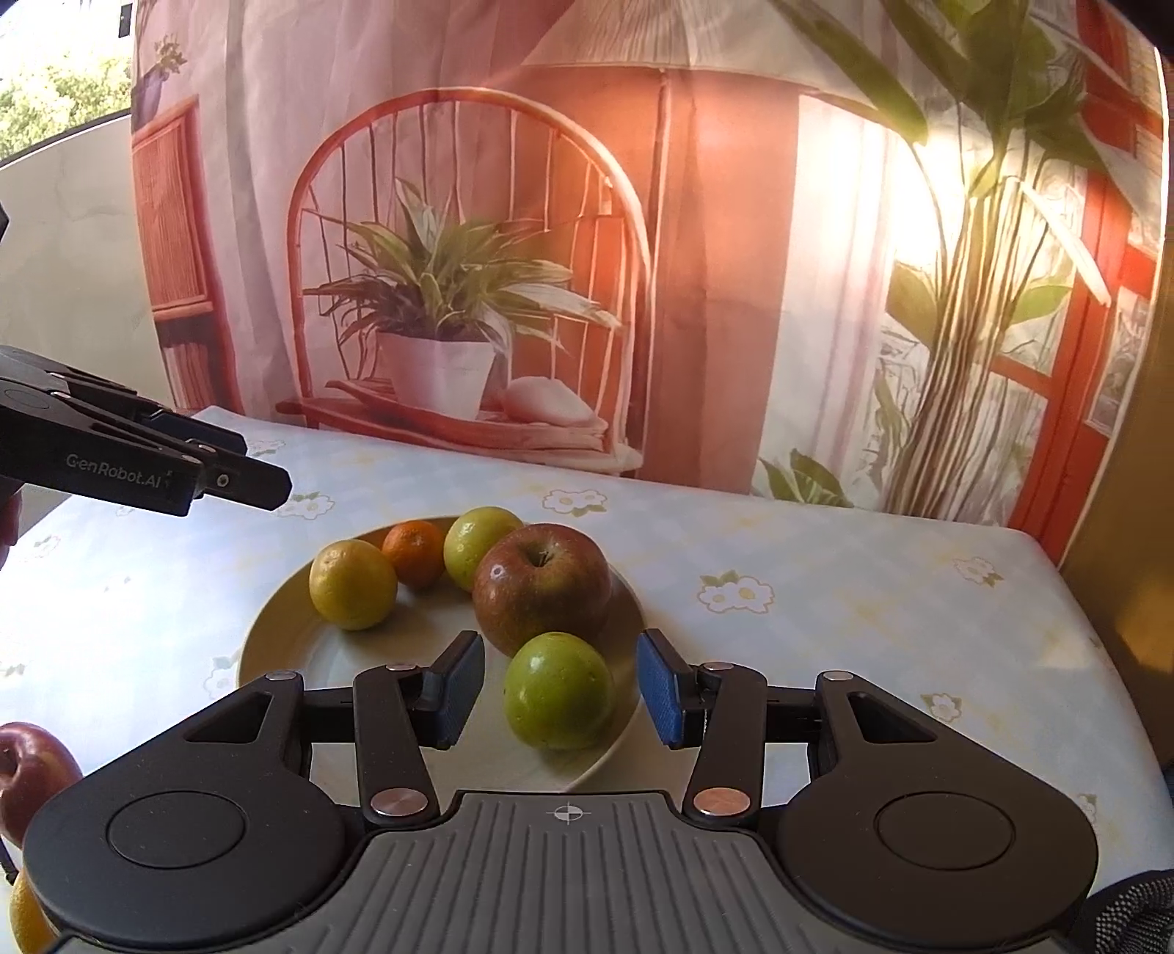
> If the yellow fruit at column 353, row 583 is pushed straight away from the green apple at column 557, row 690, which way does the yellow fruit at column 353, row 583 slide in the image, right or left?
left
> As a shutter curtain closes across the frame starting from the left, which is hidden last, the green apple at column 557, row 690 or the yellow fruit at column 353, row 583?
the green apple
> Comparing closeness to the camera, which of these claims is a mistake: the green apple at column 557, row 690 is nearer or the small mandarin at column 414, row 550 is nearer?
the small mandarin is nearer
